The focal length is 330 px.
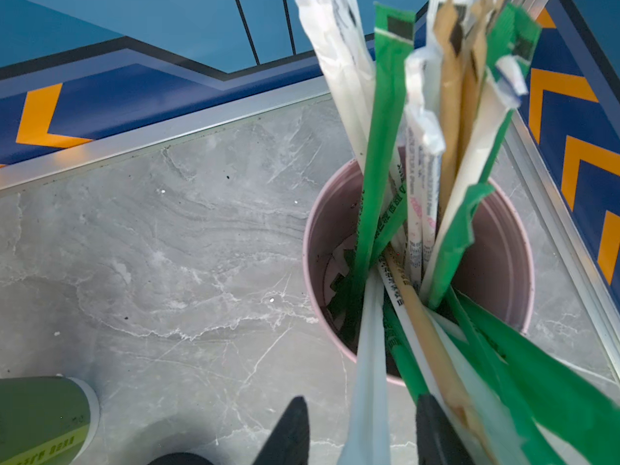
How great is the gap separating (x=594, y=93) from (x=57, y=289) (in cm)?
50.9

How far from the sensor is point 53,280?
326mm

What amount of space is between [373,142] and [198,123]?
0.932 ft

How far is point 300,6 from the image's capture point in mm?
107

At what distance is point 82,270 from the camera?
1.069ft

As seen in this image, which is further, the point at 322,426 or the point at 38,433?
the point at 322,426

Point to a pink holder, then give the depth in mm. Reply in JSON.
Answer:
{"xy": [499, 253], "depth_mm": 157}

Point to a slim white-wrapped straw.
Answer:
(369,346)

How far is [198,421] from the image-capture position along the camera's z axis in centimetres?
28.6

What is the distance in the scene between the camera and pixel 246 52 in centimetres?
32.7

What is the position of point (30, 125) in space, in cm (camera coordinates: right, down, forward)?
(-24.8, -9.1, 34.4)

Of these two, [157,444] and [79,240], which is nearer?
[157,444]

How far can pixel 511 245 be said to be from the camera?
5.75 inches

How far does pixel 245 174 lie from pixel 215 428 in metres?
0.205

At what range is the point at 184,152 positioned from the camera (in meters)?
0.345

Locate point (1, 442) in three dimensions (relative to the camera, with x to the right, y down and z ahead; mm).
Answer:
(-161, 105, 209)

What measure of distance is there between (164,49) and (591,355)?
450mm

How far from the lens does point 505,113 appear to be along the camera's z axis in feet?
0.260

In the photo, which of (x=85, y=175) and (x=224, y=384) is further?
(x=85, y=175)
